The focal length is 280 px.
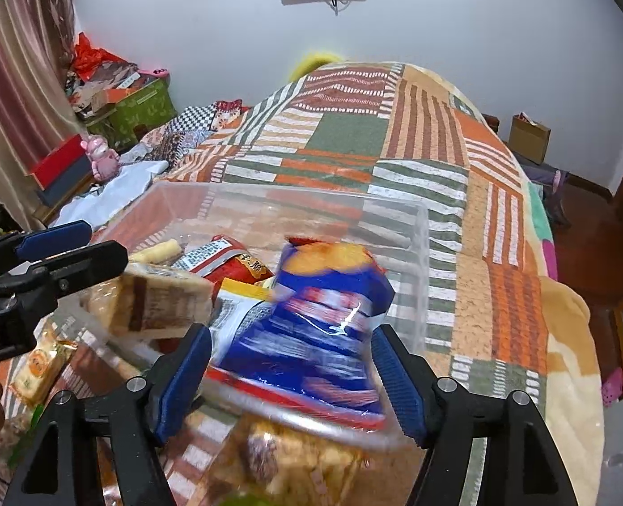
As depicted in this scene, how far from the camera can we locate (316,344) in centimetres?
12.9

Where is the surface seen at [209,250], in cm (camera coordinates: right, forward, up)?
(-8.9, 23.1, 0.2)

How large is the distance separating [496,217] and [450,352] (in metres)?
0.214

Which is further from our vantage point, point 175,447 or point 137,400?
point 175,447

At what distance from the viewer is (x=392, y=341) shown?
9.8 cm

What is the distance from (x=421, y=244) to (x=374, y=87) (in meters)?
0.422

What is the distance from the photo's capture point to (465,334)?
0.181 meters

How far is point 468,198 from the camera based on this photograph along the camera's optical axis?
11.82 inches

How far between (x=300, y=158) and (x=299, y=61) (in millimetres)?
1227

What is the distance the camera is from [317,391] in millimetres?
114

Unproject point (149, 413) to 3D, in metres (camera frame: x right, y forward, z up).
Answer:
(-0.045, 0.058, -0.045)

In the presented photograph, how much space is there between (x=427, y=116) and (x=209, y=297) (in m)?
0.433

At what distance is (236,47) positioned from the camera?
46.62 inches

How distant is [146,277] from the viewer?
5.11 inches

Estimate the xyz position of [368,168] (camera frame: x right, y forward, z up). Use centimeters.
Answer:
(7.2, 32.9, 10.5)

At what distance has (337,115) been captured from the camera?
1.364ft

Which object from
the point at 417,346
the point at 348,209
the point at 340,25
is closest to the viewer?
the point at 417,346

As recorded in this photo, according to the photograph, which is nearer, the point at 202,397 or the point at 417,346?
the point at 417,346

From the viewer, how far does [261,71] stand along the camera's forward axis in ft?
4.234

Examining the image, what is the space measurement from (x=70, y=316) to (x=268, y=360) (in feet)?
0.899

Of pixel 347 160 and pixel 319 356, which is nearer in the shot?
pixel 319 356

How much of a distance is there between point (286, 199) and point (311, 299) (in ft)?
0.352

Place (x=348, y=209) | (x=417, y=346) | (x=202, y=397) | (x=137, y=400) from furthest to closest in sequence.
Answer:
(x=348, y=209) > (x=202, y=397) > (x=417, y=346) > (x=137, y=400)
